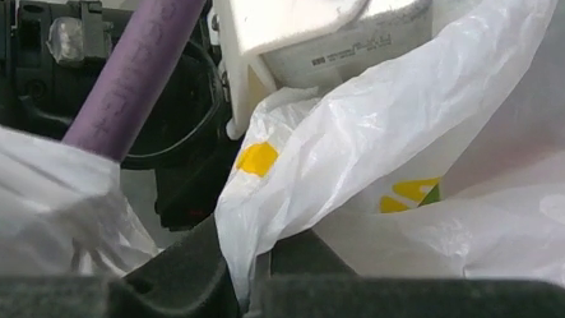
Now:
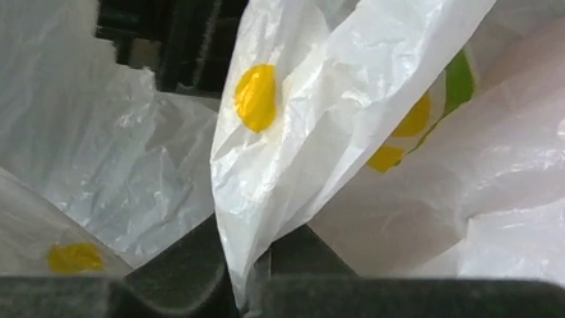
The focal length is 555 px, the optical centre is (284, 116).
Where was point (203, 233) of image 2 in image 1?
on the gripper
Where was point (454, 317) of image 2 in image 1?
on the gripper
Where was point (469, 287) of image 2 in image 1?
on the gripper
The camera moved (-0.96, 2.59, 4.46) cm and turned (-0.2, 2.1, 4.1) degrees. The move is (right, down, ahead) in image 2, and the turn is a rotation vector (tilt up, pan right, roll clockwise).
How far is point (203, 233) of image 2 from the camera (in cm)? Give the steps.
In image 1: it moves with the camera, so can't triangulate
Estimated depth ≈ 10.0 cm
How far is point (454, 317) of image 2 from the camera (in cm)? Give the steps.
In image 1: it moves with the camera, so can't triangulate
Estimated depth ≈ 3.2 cm
